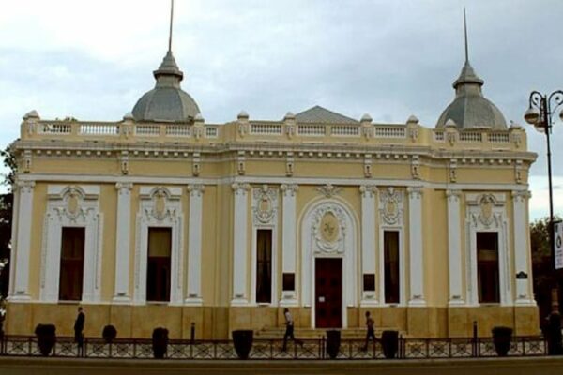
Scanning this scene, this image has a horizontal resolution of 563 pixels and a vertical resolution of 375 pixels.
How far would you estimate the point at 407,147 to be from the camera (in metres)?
31.4

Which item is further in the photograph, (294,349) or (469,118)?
(469,118)

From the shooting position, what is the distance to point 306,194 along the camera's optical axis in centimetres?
3142

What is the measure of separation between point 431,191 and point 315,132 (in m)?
5.67

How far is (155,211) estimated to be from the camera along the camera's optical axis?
31.4 meters

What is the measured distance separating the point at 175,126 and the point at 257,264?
22.8 ft

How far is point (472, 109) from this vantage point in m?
37.7

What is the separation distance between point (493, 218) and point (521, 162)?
279 cm

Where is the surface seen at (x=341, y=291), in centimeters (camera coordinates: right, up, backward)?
(250, -435, -3109)

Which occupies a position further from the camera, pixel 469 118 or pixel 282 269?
pixel 469 118

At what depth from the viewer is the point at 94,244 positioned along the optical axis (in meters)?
31.0

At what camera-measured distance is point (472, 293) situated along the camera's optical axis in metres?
31.8

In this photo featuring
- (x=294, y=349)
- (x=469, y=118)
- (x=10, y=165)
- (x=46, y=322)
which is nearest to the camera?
(x=294, y=349)

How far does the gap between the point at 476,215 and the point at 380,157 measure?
5.04 metres

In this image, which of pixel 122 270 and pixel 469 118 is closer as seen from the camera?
pixel 122 270

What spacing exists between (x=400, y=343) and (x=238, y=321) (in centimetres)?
982

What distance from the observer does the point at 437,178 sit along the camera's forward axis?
32.5 m

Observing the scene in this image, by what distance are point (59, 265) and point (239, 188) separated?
26.7ft

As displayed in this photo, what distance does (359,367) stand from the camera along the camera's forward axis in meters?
20.3

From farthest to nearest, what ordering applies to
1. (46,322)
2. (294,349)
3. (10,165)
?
1. (10,165)
2. (46,322)
3. (294,349)

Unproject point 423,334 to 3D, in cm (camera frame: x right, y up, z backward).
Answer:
(584, -604, -3047)

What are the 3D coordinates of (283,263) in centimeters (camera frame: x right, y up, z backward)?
(10, -318, -3080)

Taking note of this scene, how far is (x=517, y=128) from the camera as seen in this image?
3309 centimetres
